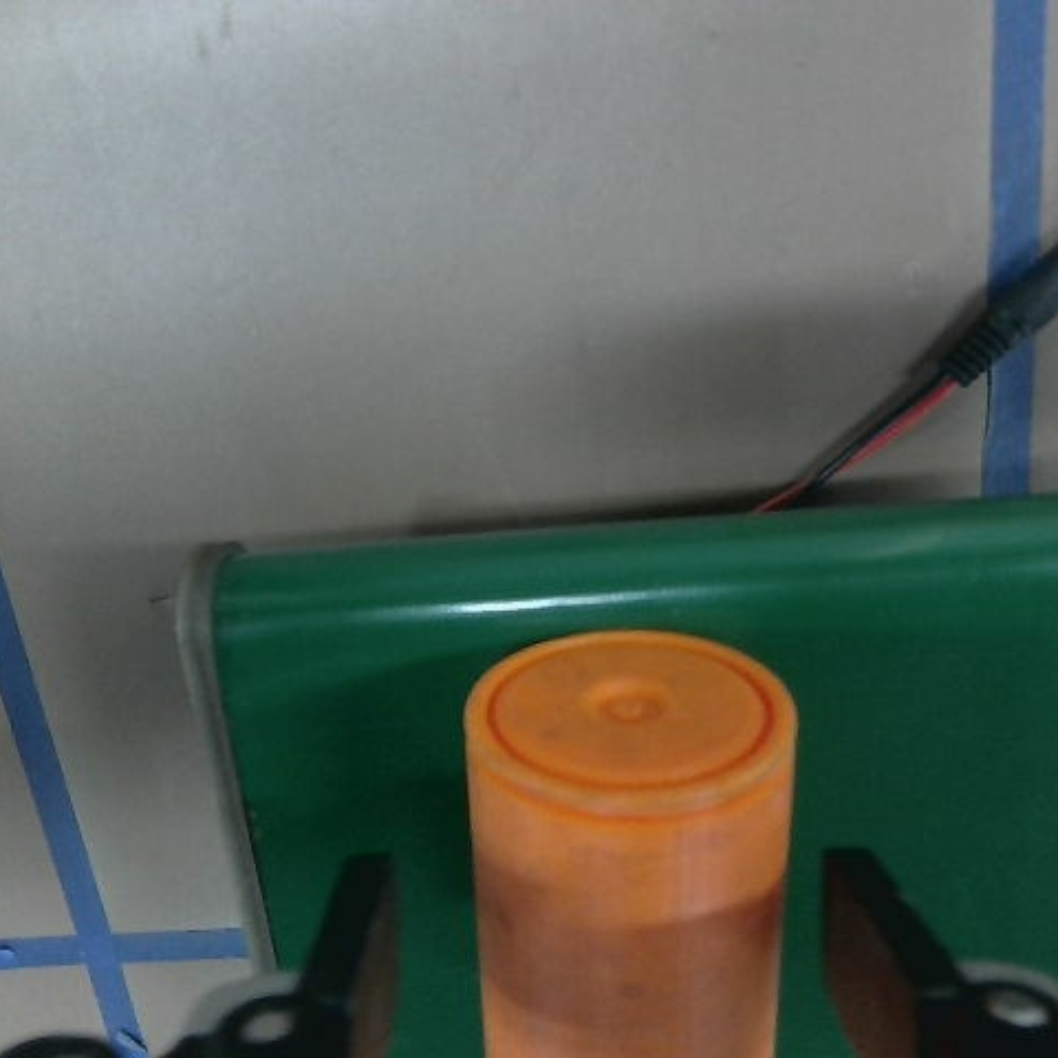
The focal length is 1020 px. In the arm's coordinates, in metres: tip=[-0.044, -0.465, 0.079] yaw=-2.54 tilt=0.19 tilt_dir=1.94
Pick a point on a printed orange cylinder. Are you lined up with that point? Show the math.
Printed orange cylinder: at (629, 750)
Going straight down, the gripper lands at: (603, 899)
Offset right in the picture ≈ 0.003 m
Offset up in the picture ≈ 0.034 m
Picture right, in the arm's axes = (cos(yaw), sin(yaw)) = (cos(-2.54), sin(-2.54)) = (-0.824, -0.566)
Picture up, in the arm's axes = (-sin(yaw), cos(yaw)) = (0.566, -0.824)
Move = offset right · picture right + offset up · picture up = 0.003 · (-0.824, -0.566) + 0.034 · (0.566, -0.824) = (0.017, -0.030) m
New position = tip + move = (-0.044, -0.465) + (0.017, -0.030) = (-0.027, -0.495) m
Distance to move = √(0.017² + (-0.030)²) = 0.034 m
Lined up (within 0.02 m)? 0.034 ≥ 0.02, so no
